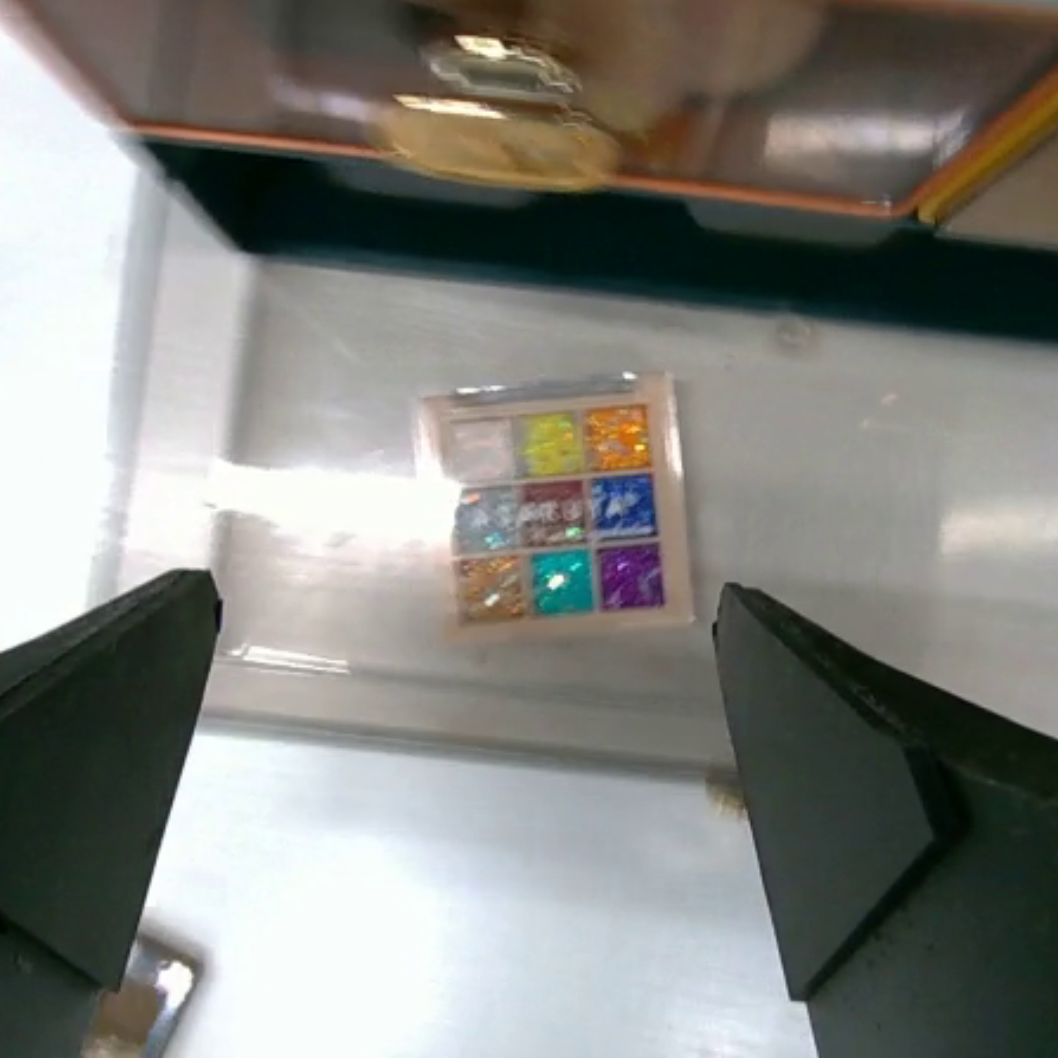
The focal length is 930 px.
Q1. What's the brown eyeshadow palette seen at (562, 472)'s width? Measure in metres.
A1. Maybe 0.068 m.

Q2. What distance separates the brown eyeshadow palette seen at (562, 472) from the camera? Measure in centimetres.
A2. Estimated at 27.6 cm.

